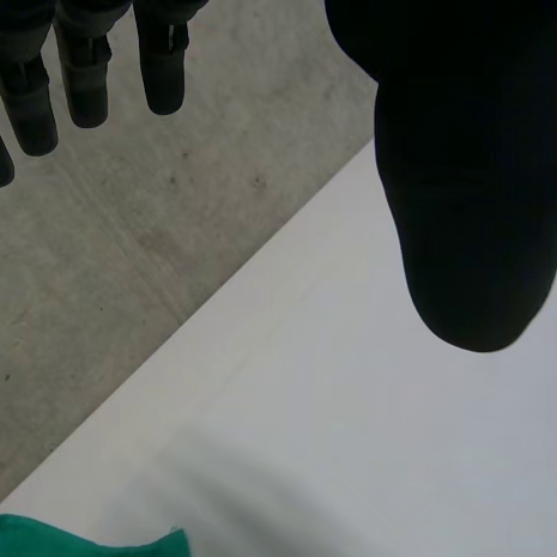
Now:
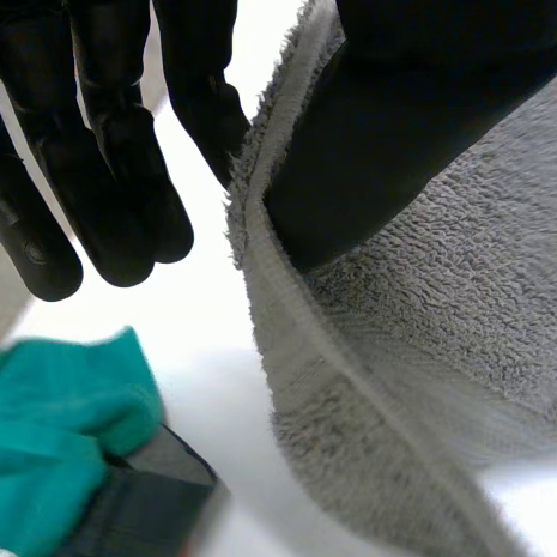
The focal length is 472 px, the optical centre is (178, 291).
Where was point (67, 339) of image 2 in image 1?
[80, 525]
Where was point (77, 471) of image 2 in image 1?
out of view
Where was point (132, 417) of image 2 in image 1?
out of view
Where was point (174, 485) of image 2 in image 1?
out of view
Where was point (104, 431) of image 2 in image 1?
out of view
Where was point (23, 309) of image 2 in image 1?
[37, 464]
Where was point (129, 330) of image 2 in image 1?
[179, 538]
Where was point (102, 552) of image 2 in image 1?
out of view
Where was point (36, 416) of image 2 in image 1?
out of view
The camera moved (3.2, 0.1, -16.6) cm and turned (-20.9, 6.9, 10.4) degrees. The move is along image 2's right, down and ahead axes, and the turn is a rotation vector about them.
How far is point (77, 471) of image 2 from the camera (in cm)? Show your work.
Match in image 1: out of view, so can't triangulate
Depth: about 27.8 cm
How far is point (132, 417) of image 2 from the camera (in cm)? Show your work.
Match in image 1: out of view, so can't triangulate
Depth: about 36.9 cm
